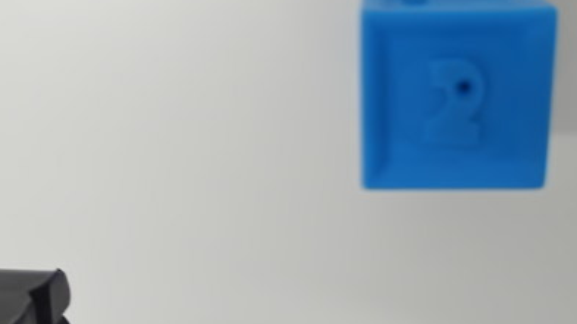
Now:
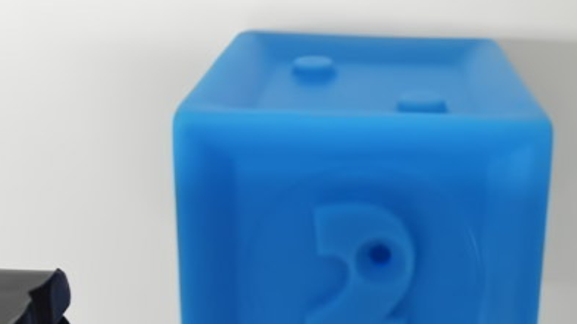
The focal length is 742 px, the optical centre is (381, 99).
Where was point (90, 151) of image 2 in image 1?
[272, 57]
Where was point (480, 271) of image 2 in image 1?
[518, 93]
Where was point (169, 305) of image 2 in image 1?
[318, 156]
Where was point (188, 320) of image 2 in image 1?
[364, 124]
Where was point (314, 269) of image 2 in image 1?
[431, 94]
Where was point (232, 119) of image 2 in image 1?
[390, 14]
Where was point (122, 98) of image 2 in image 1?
[293, 24]
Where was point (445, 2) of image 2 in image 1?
out of view
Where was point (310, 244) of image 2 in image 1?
[428, 81]
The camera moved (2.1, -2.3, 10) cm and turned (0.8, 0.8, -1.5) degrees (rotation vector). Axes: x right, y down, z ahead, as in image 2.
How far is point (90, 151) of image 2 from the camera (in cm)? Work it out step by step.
In image 1: (272, 57)
Lens distortion: small
Corrected for the turn = (272, 57) rotated by (-0.8, -0.8, 1.5) degrees = (262, 64)
Parallax in x = 262 - 90 = 172 px
Pixels from centre = 262 - 381 = -119 px
Depth = (focal length × move right - pixels from centre × move ahead) / parallax = (742 × 2.1 - (-119) × 10) / 172 = (1558.2 - (-1190)) / 172 = 2748.2 / 172 = 16.0 cm
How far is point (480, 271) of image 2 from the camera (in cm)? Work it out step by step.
In image 1: (518, 93)
Lens distortion: small
Corrected for the turn = (518, 93) rotated by (-0.8, -0.8, 1.5) degrees = (507, 107)
Parallax in y = 107 - 271 = -164 px
Pixels from centre = 107 - 99 = 8 px
Depth = (focal length × move down - pixels from centre × move ahead) / parallax = (742 × (-2.3) - 8 × 10) / (-164) = (-1706.6 - 80) / (-164) = -1786.6 / (-164) = 10.9 cm
